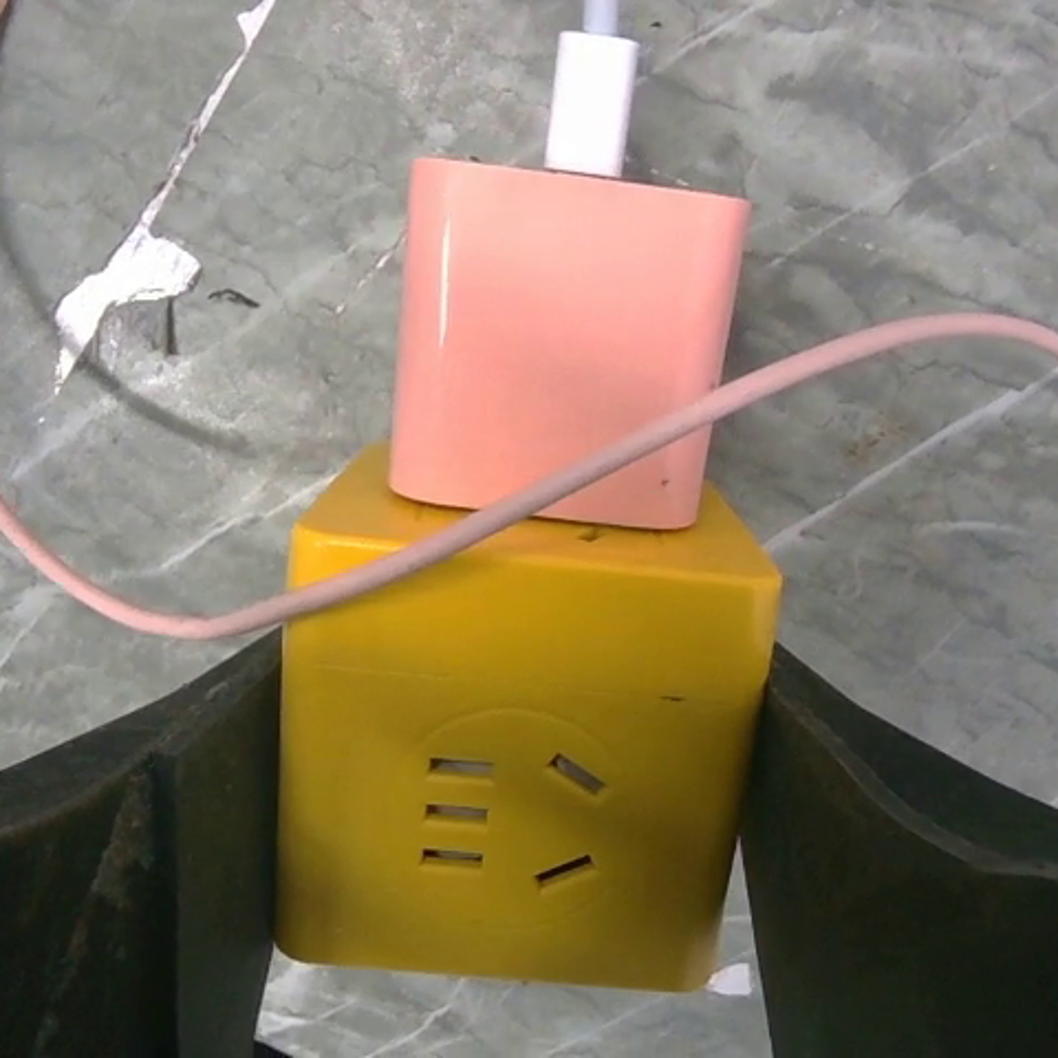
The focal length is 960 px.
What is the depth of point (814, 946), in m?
0.095
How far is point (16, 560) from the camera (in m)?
0.175
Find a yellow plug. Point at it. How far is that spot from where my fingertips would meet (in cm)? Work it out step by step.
Where the fingertips would meet: pixel (520, 645), depth: about 14.9 cm
Yellow plug: pixel (523, 695), depth: about 11.2 cm
Ahead = object depth - fingertip depth = 11.2 - 14.9 = -3.7 cm
Right of the fingertips: about 0.2 cm
Down from the fingertips: about 0.1 cm
Distance = sqrt(ahead^2 + right^2 + down^2) = sqrt((-3.7)^2 + 0.2^2 + 0.1^2) = 3.7 cm
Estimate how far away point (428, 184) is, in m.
0.112
